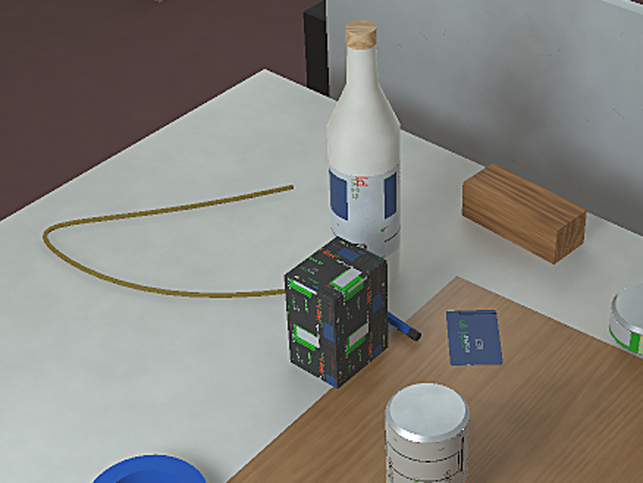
Measured from the camera, the bottle at (366, 156) is 1.4 m away.
Straight-line distance, point (535, 235) to point (414, 168): 0.2 m.
The distance between the lens and point (414, 168) is 1.7 m.
The depth of point (433, 473) is 1.2 m.
When point (407, 6) and point (369, 297) are compared by distance to the camera, the closer is point (369, 297).
In camera coordinates, point (316, 350) has a depth of 1.3 m.
Measured point to point, point (433, 473) and the bottle at (366, 156) are 0.4 m apart.
The distance from the camera to point (640, 354) comes out to 1.4 m.
